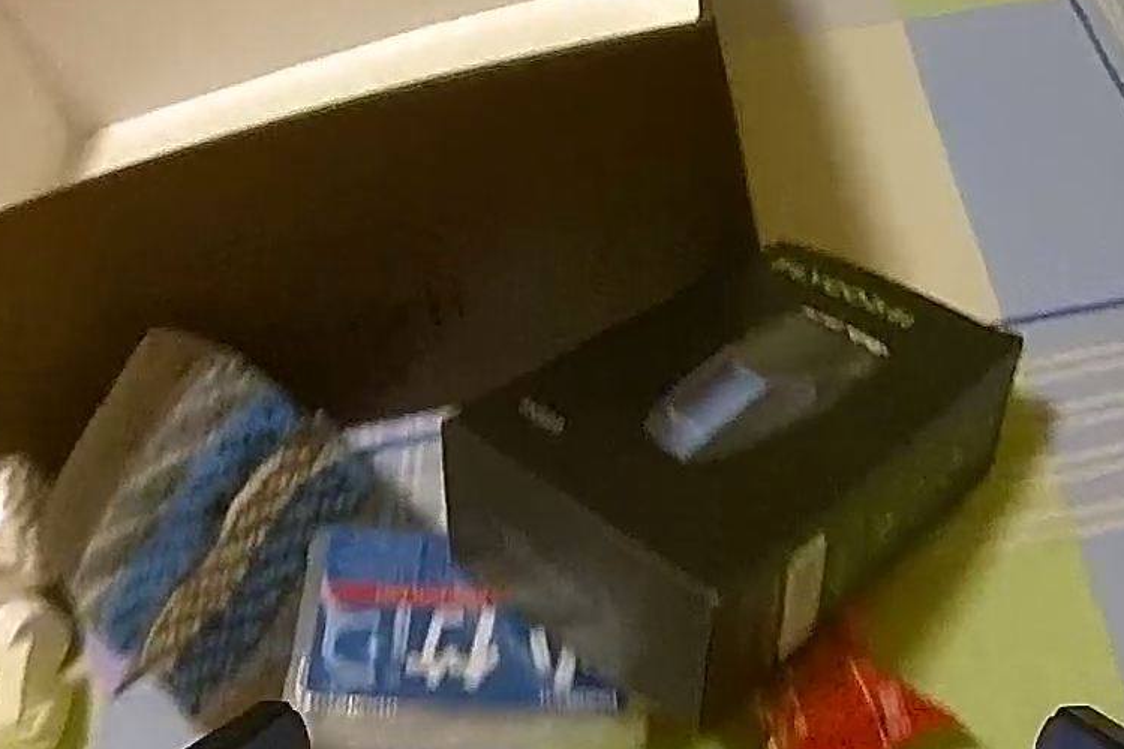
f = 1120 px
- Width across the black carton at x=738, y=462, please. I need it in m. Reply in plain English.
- Edge to edge, the black carton at x=738, y=462 spans 0.082 metres.
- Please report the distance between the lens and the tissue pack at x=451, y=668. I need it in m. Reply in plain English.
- The distance from the camera to the tissue pack at x=451, y=668 is 0.250 metres.
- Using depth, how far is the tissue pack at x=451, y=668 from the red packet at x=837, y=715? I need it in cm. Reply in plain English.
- The Euclidean distance from the tissue pack at x=451, y=668 to the red packet at x=837, y=715 measures 8.8 centimetres.
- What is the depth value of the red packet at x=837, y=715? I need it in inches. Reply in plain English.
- From the viewpoint of this photo, the red packet at x=837, y=715 is 9.4 inches away.
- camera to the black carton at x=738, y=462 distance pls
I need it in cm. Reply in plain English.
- The estimated depth of the black carton at x=738, y=462 from the camera is 23.2 centimetres.
